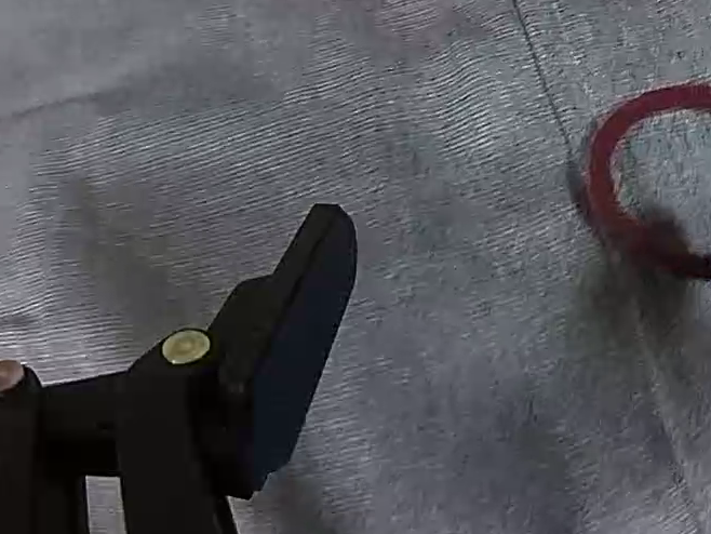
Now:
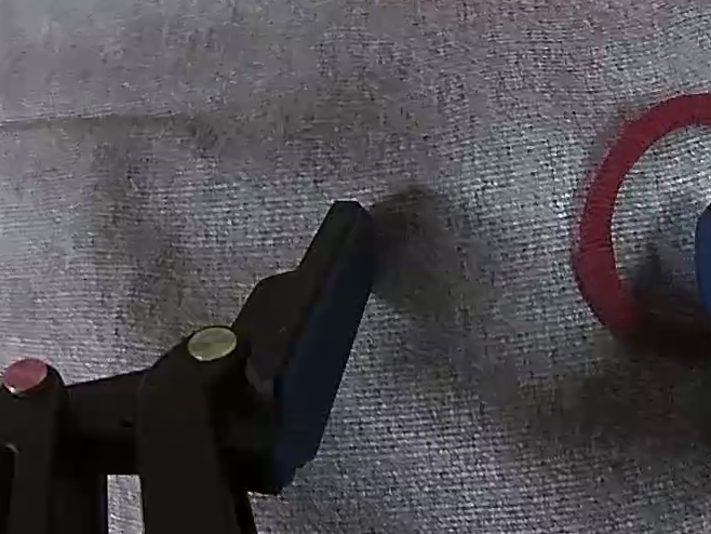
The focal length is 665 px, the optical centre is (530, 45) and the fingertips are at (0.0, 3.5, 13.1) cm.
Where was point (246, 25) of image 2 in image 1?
[135, 21]
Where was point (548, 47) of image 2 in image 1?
out of view
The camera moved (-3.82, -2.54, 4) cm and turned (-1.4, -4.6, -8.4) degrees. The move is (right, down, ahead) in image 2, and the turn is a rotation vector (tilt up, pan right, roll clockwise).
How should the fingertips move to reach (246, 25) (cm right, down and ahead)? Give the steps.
Same point in image 1: (135, 21)
Lens distortion: too large to triangulate
Depth by eye ≈ 15.8 cm
Right of the camera ≈ -7.2 cm
Down from the camera ≈ -0.5 cm
Offset = (right, down, depth) - fingertips = (-7.2, -0.5, 15.8) - (0.0, 3.5, 13.1) = (-7.2, -4.0, 2.7) cm
Between the fingers? no
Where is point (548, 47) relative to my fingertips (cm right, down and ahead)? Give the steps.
Same point in image 1: out of view, so can't triangulate
Depth by eye ≈ 15.0 cm
Right of the camera = (x - centre x) × depth / focal length = (548 - 530) × 15.0 / 665 = 0.4 cm
Down from the camera = (y - centre y) × depth / focal length = (47 - 45) × 15.0 / 665 = 0.0 cm
Offset = (right, down, depth) - fingertips = (0.4, 0.0, 15.0) - (0.0, 3.5, 13.1) = (0.4, -3.5, 1.9) cm
Between the fingers? no
